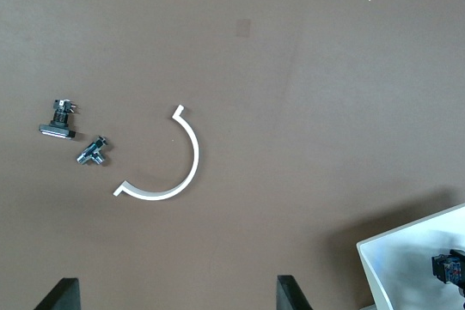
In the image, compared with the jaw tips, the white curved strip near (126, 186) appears higher.
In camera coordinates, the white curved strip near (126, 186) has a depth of 0.588m.
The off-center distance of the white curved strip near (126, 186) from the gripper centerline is 0.122m to the left.
